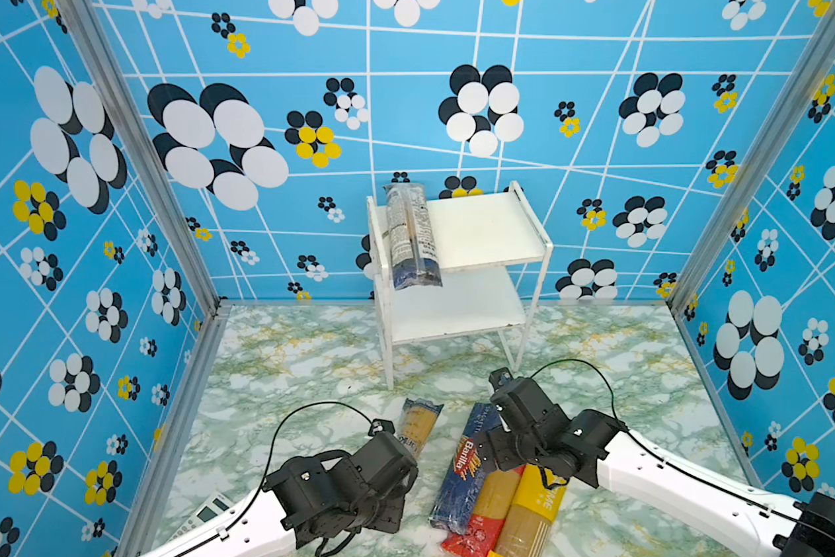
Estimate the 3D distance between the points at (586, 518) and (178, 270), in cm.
102.1
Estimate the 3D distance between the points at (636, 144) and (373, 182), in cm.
52.5
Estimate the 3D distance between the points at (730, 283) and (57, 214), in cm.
128.1
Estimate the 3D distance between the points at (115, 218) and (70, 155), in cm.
13.9
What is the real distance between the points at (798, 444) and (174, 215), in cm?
130.2
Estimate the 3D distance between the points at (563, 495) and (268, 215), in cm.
84.7
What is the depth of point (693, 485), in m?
0.491
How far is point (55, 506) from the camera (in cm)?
74.5
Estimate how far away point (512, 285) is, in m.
1.038
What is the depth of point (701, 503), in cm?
47.8
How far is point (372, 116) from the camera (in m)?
0.913
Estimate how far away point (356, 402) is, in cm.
104.7
